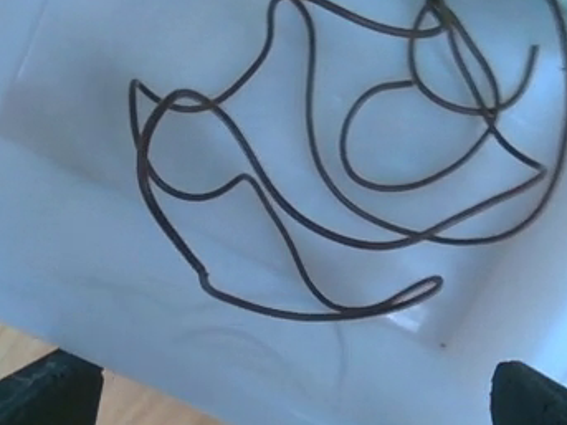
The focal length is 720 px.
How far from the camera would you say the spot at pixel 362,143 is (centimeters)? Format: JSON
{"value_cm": 19.7}
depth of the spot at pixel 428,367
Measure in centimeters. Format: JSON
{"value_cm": 20.5}
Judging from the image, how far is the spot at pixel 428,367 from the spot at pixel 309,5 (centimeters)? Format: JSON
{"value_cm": 10.6}
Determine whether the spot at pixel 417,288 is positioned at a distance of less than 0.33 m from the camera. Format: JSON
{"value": true}
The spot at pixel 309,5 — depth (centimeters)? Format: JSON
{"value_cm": 18.9}
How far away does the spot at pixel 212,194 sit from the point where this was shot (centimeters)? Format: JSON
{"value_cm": 20.0}
